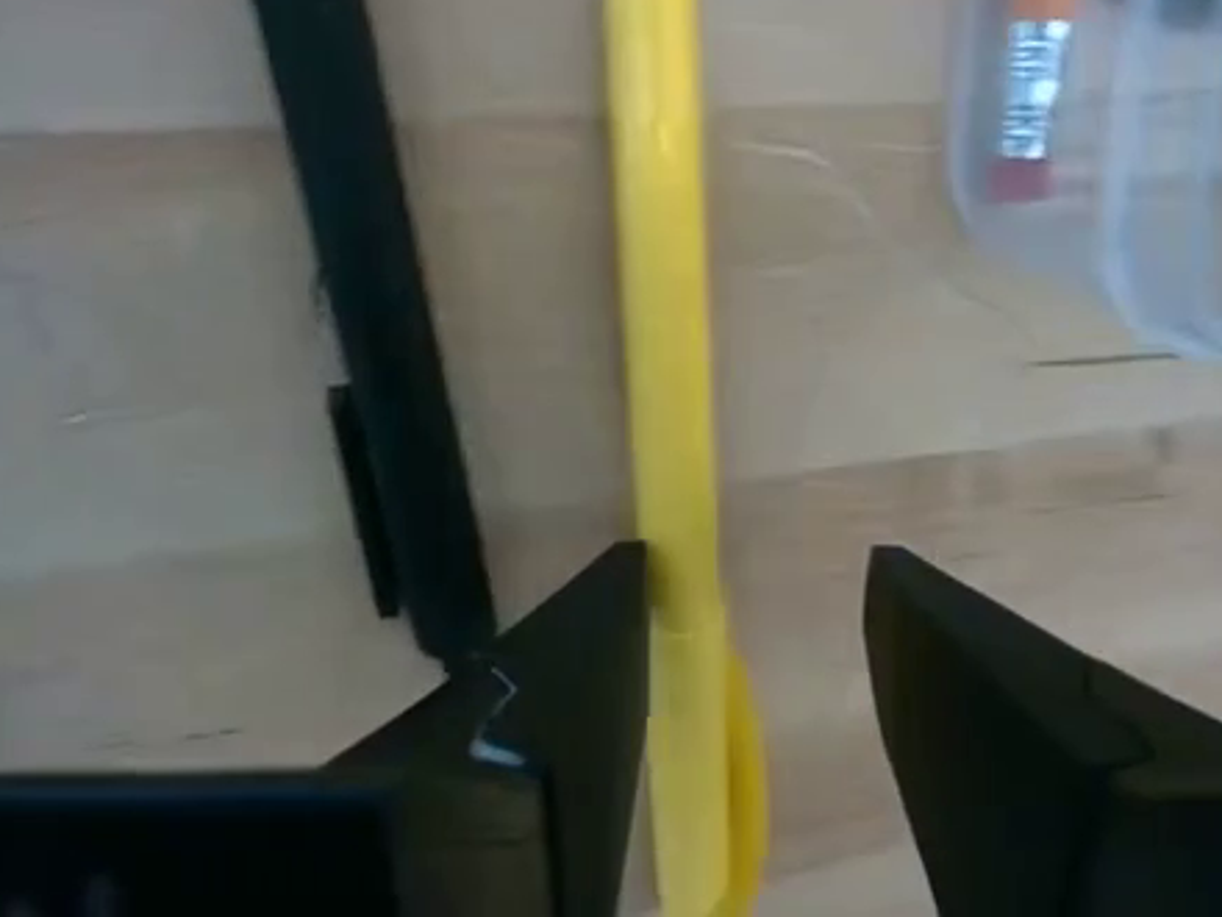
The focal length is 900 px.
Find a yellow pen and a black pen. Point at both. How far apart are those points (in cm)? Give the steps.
Yellow pen: at (665, 309), depth ~ 10.3 cm
Black pen: at (370, 309), depth ~ 9.7 cm
Gap in the image plane ~ 3.2 cm
Depth gap = 10.3 - 9.7 = 0.6 cm
Total distance = sqrt(gap in the image plane**2 + depth gap**2) = sqrt(3.2**2 + 0.6**2) = 3.3 cm
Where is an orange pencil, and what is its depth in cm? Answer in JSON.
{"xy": [1045, 15], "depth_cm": 10.8}
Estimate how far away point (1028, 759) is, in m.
0.066
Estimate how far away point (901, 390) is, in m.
0.126
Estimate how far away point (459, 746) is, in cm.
6.0
